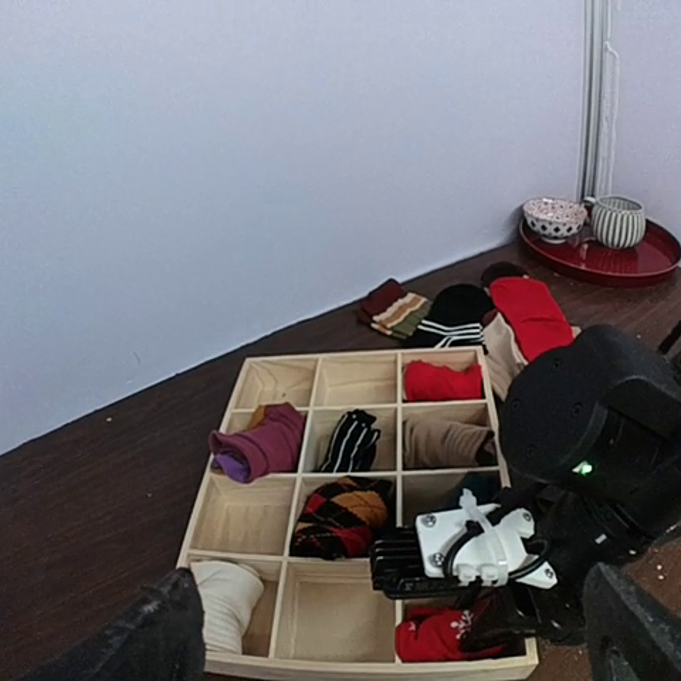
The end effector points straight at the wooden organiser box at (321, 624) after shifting 57 mm left and 249 mm down.
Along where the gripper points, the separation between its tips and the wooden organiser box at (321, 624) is 150 mm.
